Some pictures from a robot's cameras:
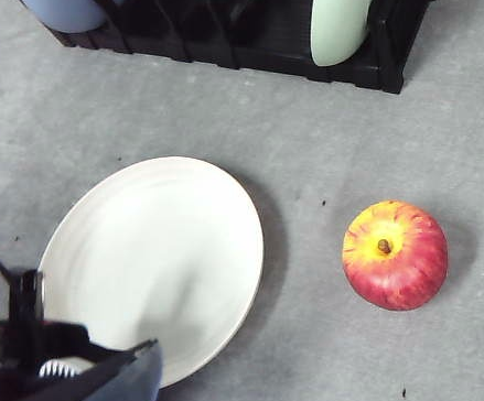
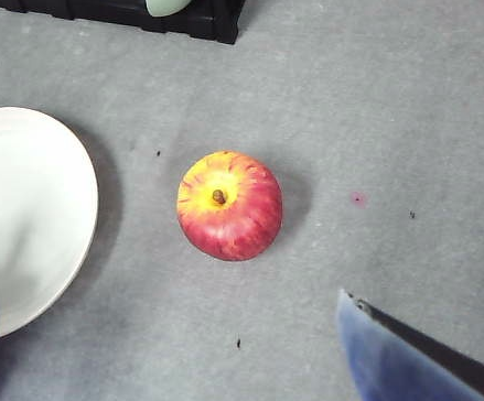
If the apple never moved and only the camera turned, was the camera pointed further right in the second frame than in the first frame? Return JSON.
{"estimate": "yes"}
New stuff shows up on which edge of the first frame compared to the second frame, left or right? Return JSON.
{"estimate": "left"}
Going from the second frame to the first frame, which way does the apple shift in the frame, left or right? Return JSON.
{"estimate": "right"}
